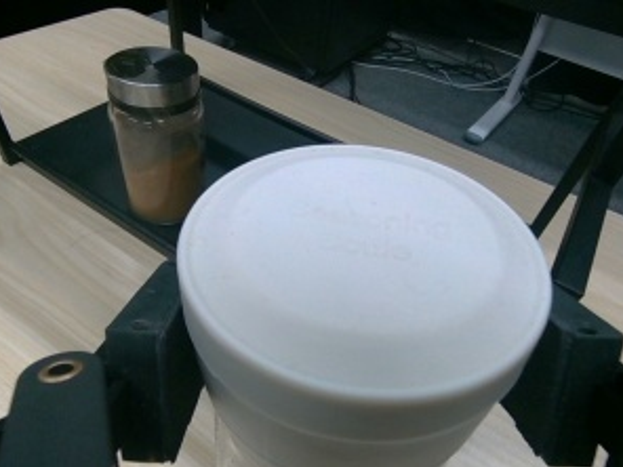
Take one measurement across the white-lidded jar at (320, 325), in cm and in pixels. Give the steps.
Actual size ≈ 5.2 cm
Endpoints: (188, 325), (544, 325)
Size in the image = 544 − 188 = 356 px
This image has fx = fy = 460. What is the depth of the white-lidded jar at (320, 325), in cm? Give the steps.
Distance from the camera = focal length × actual size / size in the image = 460 × 5.2 / 356 = 6.7 cm
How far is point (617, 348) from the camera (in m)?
0.070
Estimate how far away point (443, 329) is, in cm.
6.4
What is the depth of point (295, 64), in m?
2.039
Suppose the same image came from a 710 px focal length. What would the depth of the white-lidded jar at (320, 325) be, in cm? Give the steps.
Distance from the camera = focal length × actual size / size in the image = 710 × 5.2 / 356 = 10.4 cm
